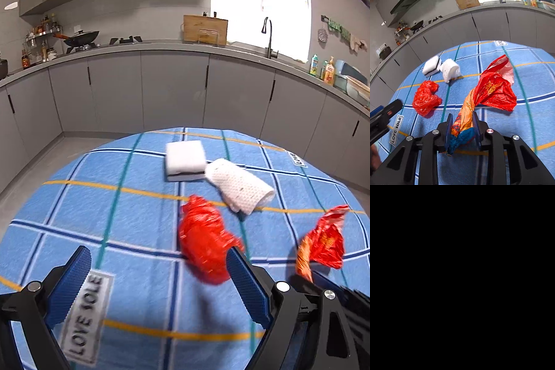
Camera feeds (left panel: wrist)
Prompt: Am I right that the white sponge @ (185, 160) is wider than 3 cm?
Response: Yes.

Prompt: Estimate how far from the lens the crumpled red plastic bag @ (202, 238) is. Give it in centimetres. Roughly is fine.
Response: About 16 cm.

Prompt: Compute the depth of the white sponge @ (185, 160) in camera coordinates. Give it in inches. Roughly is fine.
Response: It's about 10 in away.

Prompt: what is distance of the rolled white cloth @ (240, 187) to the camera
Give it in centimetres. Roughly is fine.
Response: Approximately 22 cm.

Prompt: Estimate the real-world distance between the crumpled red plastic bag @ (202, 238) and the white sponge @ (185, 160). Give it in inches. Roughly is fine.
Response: The distance is about 5 in.

